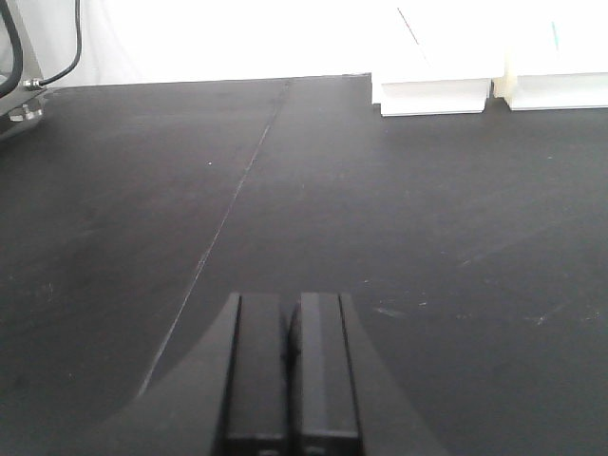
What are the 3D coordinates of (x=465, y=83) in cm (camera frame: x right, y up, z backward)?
(20.7, 15.0, -57.2)

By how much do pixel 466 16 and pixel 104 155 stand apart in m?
0.501

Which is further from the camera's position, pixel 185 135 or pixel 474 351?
pixel 185 135

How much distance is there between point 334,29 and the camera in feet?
2.685

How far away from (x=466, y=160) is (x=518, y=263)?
174 millimetres

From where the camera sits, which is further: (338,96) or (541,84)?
(338,96)

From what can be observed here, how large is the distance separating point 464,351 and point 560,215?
179 mm

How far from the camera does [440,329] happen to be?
0.960 feet

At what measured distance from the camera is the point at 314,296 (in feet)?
0.360

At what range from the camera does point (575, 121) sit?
0.542 meters

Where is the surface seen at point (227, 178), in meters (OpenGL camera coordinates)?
(-0.072, 0.031, -0.512)

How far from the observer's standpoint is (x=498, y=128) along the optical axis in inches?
21.56

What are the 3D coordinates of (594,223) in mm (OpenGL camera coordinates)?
(236, -13, -372)

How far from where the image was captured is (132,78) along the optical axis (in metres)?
0.890

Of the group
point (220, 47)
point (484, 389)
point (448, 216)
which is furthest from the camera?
point (220, 47)

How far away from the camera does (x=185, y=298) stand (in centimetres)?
34.4

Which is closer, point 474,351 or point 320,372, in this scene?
point 320,372

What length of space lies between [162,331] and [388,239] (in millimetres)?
186

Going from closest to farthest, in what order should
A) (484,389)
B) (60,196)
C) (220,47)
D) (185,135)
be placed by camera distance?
(484,389) → (60,196) → (185,135) → (220,47)

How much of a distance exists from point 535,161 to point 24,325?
0.468 metres

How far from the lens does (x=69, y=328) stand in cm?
32.7

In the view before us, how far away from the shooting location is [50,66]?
89.2 cm

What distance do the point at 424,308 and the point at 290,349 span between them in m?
0.236
